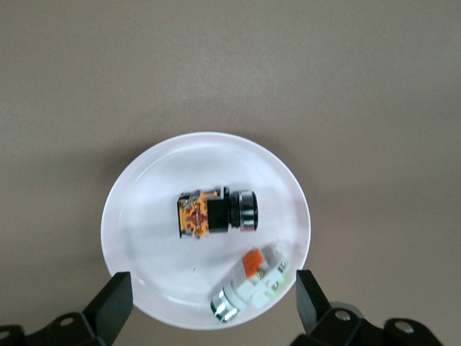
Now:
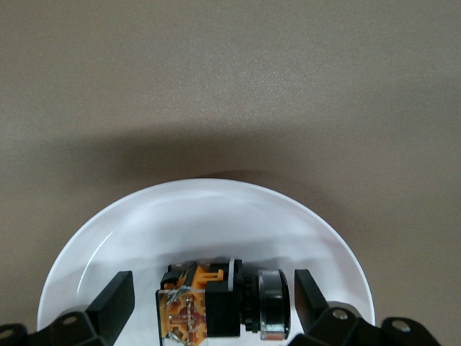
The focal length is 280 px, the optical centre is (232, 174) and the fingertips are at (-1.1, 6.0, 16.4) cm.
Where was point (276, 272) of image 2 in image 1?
[250, 192]
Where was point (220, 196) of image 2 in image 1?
[213, 146]
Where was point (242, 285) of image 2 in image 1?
[229, 199]
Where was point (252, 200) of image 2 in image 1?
[234, 148]
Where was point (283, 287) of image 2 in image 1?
[254, 200]
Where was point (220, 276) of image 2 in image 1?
[215, 194]
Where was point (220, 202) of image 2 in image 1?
[214, 149]
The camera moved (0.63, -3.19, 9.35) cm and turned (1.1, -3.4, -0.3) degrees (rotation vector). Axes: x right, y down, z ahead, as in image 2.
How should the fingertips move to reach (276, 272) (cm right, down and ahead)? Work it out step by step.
In image 1: (250, 192)
Lens distortion: small
Corrected for the turn = (250, 192) rotated by (-1.1, 3.4, 0.3) degrees = (267, 198)
Disparity in y = 198 − 272 = -74 px
Pixels from centre = 198 − 174 = 24 px
Depth = (focal length × move down − pixels from centre × move ahead) / disparity = (280 × (-3.19) − 24 × 9.35) / (-74) = (-893.2 − 224.4) / (-74) = -1117.6 / (-74) = 15.1 cm
Right of the camera = (x − centre x) × depth / focal length = (276 − 232) × 15.1 / 280 = 2.4 cm
Down from the camera = (y − centre y) × depth / focal length = (272 − 174) × 15.1 / 280 = 5.3 cm
From the fingertips = (right, down, depth) − fingertips = (2.4, 5.3, 15.1) − (-1.1, 6.0, 16.4) = (3.5, -0.7, -1.3) cm
Between the fingers? maybe
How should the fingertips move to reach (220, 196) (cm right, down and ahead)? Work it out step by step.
In image 1: (213, 146)
Lens distortion: small
Corrected for the turn = (213, 146) rotated by (-1.1, 3.4, 0.3) degrees = (230, 151)
Disparity in y = 151 − 196 = -45 px
Pixels from centre = 151 − 174 = -23 px
Depth = (focal length × move down − pixels from centre × move ahead) / disparity = (280 × (-3.19) − (-23) × 9.35) / (-45) = (-893.2 − (-215.05)) / (-45) = -678.15 / (-45) = 15.1 cm
Right of the camera = (x − centre x) × depth / focal length = (220 − 232) × 15.1 / 280 = -0.6 cm
Down from the camera = (y − centre y) × depth / focal length = (196 − 174) × 15.1 / 280 = 1.2 cm
From the fingertips = (right, down, depth) − fingertips = (-0.6, 1.2, 15.1) − (-1.1, 6.0, 16.4) = (0.5, -4.8, -1.3) cm
Between the fingers? no
